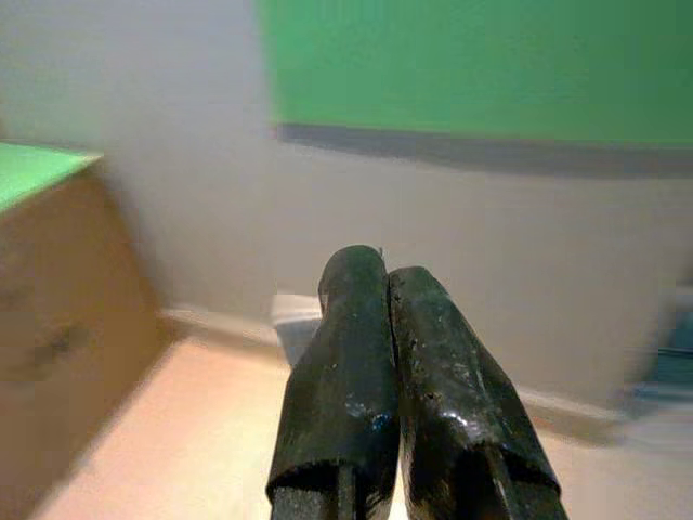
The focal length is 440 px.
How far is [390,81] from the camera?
20.79 inches

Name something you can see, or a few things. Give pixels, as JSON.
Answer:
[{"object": "pale flat tag", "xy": [295, 326]}]

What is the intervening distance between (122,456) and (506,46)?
91.6 centimetres

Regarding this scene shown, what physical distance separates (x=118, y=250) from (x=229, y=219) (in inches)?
11.09

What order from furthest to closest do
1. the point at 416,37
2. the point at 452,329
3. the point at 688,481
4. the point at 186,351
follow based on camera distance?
the point at 186,351
the point at 688,481
the point at 416,37
the point at 452,329

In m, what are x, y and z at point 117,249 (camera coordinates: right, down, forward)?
(-0.461, -0.011, 0.887)

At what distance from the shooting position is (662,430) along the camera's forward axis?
806 mm

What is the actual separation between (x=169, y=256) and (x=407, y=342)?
0.890 m

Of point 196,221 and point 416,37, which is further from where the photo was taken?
point 196,221

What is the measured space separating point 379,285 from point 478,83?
1.597 feet

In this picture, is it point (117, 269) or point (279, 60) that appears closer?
point (279, 60)

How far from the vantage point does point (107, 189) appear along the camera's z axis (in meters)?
0.823

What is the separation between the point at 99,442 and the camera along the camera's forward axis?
2.778 ft

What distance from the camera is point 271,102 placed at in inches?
23.54

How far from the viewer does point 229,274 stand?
86.4 centimetres

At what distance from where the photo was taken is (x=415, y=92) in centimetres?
52.7

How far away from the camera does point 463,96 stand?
51.4 centimetres

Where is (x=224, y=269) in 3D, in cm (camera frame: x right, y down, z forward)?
(-23.5, 2.7, 85.9)
